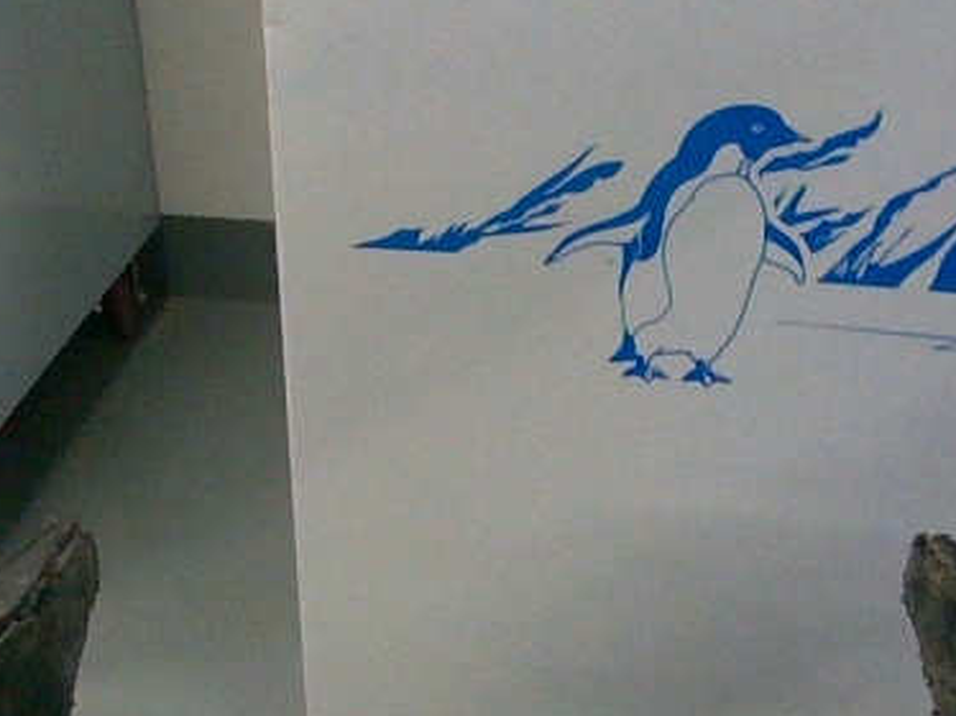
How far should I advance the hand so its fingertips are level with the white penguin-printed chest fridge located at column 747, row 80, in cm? Approx. 25.6 cm.
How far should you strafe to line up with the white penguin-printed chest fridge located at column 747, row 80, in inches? Right: 4.1 in.
